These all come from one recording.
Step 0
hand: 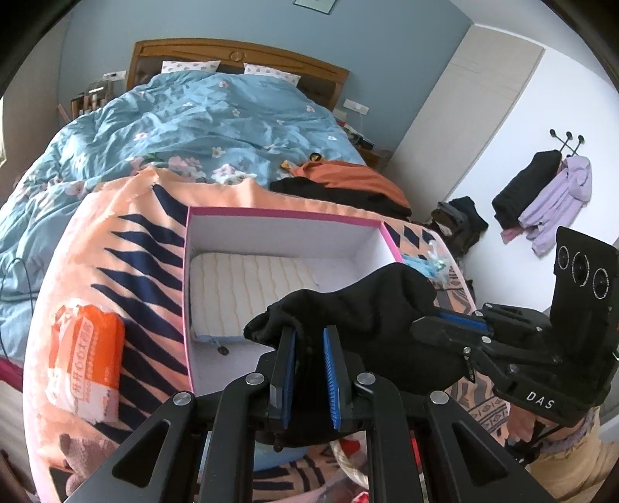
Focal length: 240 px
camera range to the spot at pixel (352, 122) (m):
1.86
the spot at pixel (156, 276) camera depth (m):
0.29
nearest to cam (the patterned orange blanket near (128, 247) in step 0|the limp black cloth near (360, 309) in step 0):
limp black cloth
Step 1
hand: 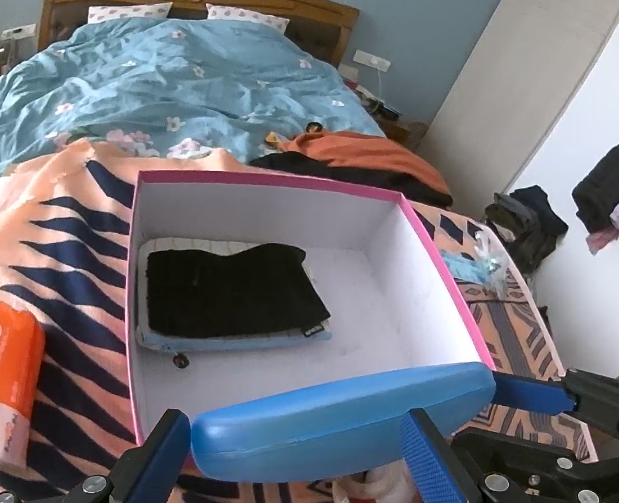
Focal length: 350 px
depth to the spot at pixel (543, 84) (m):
1.45
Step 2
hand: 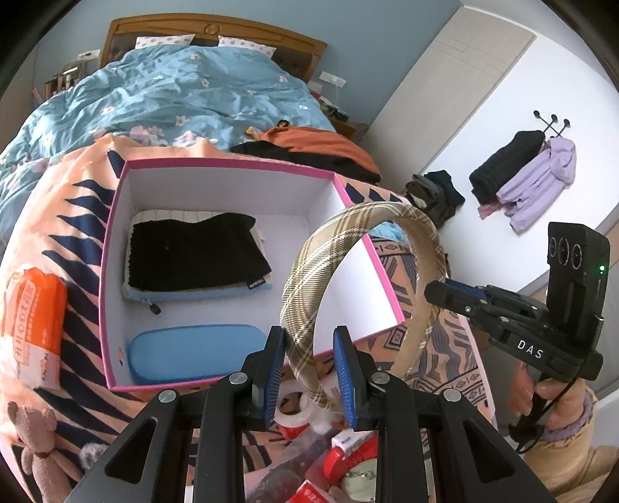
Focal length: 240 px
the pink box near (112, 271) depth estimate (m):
0.17
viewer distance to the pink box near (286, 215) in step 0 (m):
0.31
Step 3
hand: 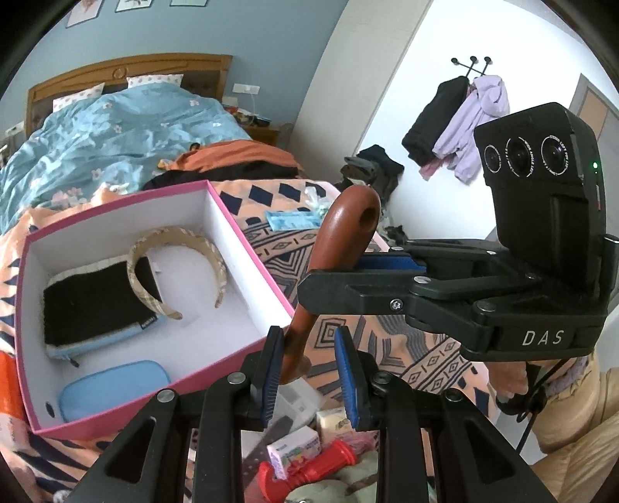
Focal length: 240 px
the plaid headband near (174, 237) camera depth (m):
0.32
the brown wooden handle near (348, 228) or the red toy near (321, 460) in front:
brown wooden handle
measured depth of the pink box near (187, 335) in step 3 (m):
0.26
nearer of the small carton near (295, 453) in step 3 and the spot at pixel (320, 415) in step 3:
small carton near (295, 453) in step 3
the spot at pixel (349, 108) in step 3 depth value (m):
1.58
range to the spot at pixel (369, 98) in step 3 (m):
1.42
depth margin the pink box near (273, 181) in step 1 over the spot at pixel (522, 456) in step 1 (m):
0.25
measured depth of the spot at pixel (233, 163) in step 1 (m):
0.51
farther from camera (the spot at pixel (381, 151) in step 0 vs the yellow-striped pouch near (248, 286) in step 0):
spot at pixel (381, 151) in step 0
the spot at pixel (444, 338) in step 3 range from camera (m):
0.43
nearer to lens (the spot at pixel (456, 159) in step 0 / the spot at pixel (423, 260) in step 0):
spot at pixel (423, 260) in step 0
